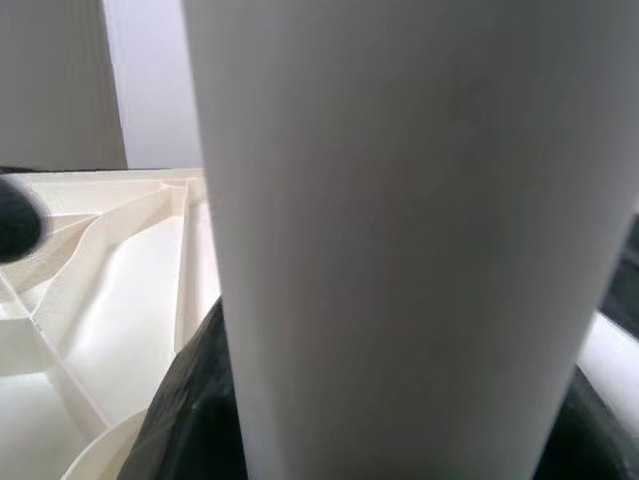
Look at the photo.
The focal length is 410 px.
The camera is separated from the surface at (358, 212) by 4.6 centimetres.
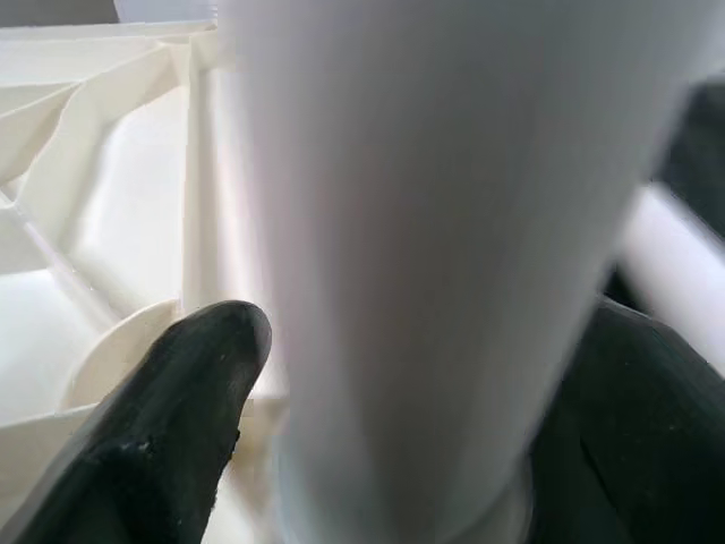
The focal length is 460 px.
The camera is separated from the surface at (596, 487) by 7.4 centimetres.
